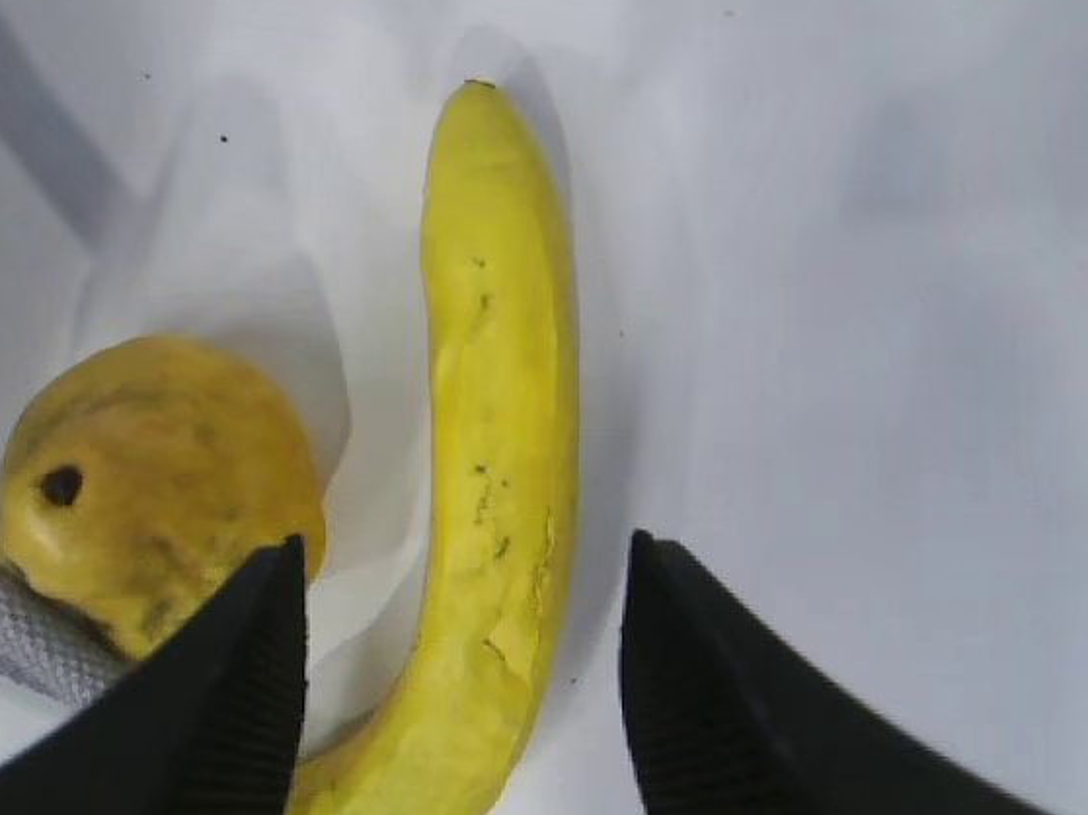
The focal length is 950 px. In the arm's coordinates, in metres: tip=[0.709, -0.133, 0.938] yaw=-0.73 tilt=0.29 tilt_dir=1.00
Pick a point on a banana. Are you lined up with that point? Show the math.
Banana: at (392, 798)
Spot straight below the gripper: (470, 465)
Offset right in the image ≈ -0.018 m
Offset up in the image ≈ -0.078 m
Image right, in the arm's axes = (cos(yaw), sin(yaw)) = (cos(-0.73), sin(-0.73)) = (0.745, -0.667)
Image up, in the arm's axes = (-sin(yaw), cos(yaw)) = (0.667, 0.745)
Move = offset right × image right + offset up × image up = -0.018 × (0.745, -0.667) + (-0.078) × (0.667, 0.745) = (-0.065, -0.046) m
New position = tip + move = (0.709, -0.133) + (-0.065, -0.046) = (0.644, -0.179) m
Distance to move = √((-0.065)² + (-0.046)²) = 0.080 m
Lined up (within 0.02 m)? 0.080 ≥ 0.02, so no
